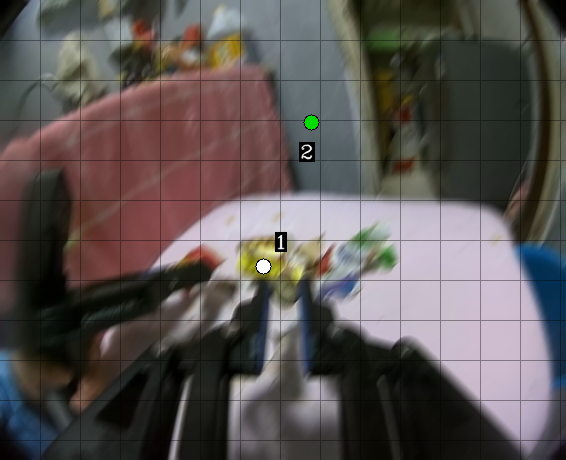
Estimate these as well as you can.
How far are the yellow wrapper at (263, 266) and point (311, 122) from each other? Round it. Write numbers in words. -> Fifty-four centimetres.
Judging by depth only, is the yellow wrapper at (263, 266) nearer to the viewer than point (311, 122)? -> Yes.
